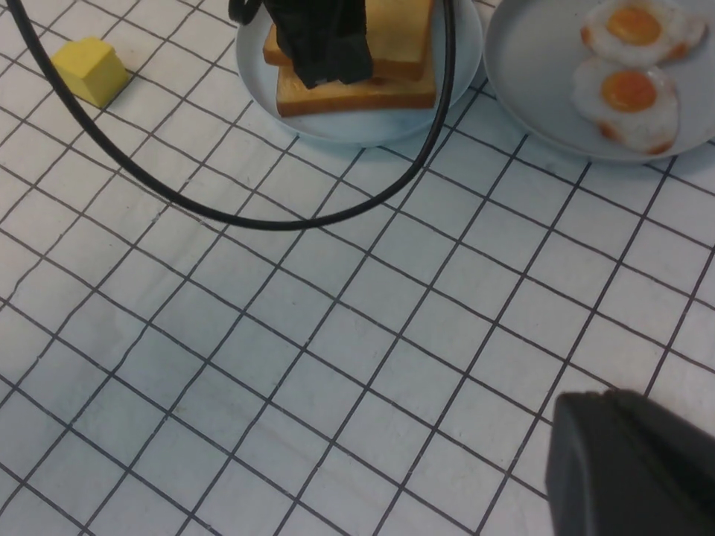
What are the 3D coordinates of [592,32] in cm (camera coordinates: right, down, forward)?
(17.7, -17.8, 52.5)

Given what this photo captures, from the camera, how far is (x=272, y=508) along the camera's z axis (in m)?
0.395

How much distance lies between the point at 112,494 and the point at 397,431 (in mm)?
176

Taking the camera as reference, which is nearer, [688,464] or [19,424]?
[688,464]

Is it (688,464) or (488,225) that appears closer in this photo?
(688,464)

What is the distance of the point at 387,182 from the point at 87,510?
0.291 metres

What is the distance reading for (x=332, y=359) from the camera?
0.433 m

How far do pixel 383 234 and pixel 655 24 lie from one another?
266mm

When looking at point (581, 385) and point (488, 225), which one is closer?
point (581, 385)

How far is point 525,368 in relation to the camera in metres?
0.427

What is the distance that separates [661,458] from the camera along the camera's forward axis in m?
0.091

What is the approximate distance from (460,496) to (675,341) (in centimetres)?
16.7

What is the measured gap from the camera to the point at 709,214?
18.45 inches

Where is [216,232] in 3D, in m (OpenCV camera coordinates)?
(-0.100, -0.025, 0.476)

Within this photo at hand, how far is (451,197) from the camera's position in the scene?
481 mm

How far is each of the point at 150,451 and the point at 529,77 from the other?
37.9 centimetres

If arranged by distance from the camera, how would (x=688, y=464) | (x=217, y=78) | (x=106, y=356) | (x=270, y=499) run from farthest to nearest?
(x=217, y=78) > (x=106, y=356) > (x=270, y=499) > (x=688, y=464)

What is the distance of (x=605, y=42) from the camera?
1.703 ft

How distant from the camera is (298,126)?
1.662ft

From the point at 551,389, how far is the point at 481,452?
0.059m

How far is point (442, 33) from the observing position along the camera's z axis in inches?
21.03

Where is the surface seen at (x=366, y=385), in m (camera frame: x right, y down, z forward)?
(0.006, 0.075, 0.425)

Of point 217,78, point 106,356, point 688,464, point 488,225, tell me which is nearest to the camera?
point 688,464
